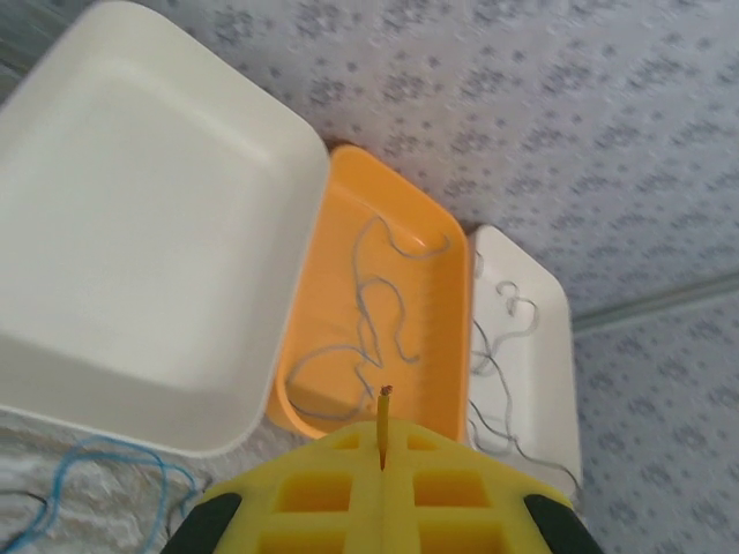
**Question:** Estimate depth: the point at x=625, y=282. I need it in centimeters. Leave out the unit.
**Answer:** 83.4

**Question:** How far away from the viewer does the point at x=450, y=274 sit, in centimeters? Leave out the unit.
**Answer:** 64.3

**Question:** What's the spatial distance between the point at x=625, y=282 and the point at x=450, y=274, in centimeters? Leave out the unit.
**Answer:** 40.5

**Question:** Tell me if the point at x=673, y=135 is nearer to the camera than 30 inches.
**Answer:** yep

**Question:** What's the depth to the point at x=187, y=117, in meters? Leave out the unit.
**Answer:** 0.494

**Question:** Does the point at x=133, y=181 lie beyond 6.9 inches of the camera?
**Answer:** yep

